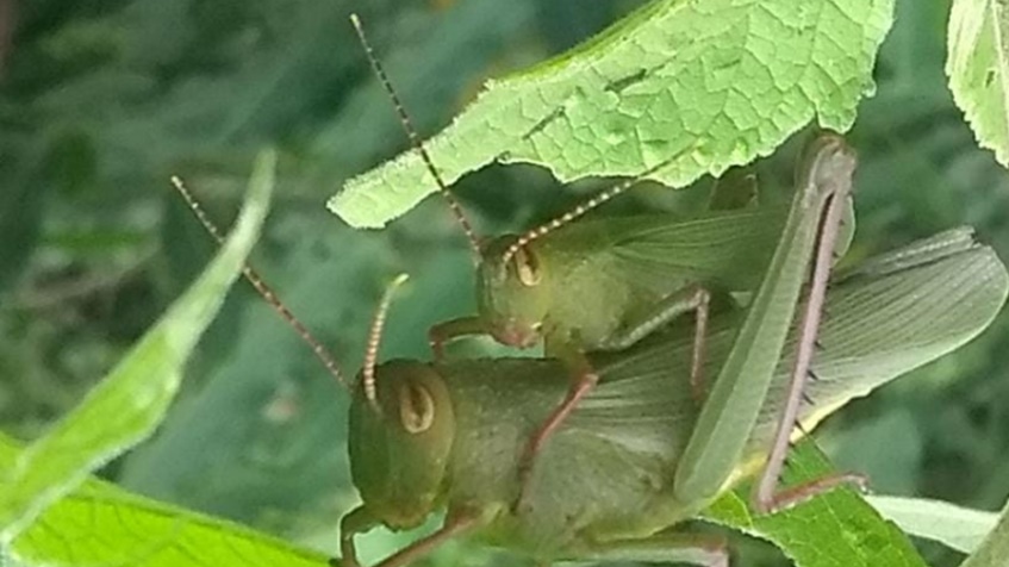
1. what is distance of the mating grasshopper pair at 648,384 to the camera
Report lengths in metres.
0.258
